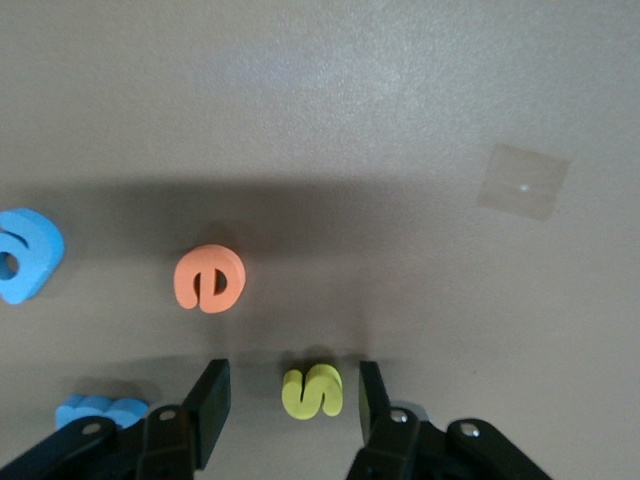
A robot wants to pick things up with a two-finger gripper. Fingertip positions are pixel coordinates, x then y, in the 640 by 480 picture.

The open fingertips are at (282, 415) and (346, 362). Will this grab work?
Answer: Yes

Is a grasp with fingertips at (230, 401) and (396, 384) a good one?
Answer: Yes

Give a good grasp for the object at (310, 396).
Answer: [[307, 342], [316, 429]]

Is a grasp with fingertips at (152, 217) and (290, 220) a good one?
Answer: No

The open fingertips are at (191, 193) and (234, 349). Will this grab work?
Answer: Yes

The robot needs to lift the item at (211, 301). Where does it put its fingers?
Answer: [[164, 234], [261, 313]]

